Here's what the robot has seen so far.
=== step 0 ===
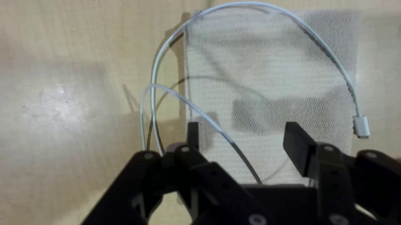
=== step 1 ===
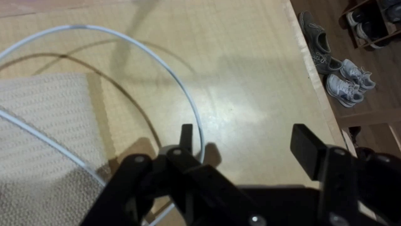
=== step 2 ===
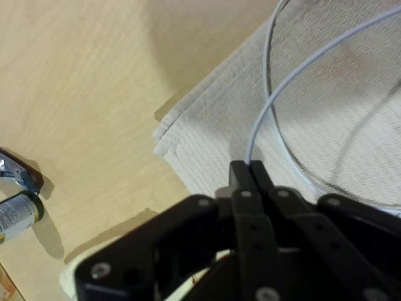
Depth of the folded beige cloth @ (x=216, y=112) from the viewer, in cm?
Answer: Approx. 27.1 centimeters.
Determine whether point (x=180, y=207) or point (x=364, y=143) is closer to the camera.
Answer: Point (x=180, y=207).
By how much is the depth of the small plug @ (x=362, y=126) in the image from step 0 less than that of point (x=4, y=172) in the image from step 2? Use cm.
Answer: 13.2 centimeters.
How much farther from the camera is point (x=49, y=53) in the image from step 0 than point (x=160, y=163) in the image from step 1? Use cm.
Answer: 12.5 centimeters.
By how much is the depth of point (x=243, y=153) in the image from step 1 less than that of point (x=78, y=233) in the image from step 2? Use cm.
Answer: 16.9 centimeters.
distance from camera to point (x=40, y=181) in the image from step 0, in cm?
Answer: Approx. 26.0 centimeters.
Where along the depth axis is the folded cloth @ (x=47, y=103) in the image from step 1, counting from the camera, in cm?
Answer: Approx. 16.8 centimeters.
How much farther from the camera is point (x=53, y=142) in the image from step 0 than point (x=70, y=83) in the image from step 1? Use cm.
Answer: 7.8 centimeters.
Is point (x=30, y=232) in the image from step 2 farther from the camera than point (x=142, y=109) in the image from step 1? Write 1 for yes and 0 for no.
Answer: 1
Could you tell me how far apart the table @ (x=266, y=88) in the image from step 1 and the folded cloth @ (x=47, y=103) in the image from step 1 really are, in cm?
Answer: Approx. 20.1 centimeters.
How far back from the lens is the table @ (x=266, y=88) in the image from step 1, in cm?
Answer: Approx. 24.9 centimeters.
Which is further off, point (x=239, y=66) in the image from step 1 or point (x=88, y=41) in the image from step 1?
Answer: Point (x=239, y=66) in the image from step 1.
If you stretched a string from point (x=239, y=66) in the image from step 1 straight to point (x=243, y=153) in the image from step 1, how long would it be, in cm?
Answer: Approx. 9.0 centimeters.
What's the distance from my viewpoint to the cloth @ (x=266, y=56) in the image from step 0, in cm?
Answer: Approx. 24.2 centimeters.
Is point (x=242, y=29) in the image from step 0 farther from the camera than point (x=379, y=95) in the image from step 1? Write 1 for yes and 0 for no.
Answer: 0
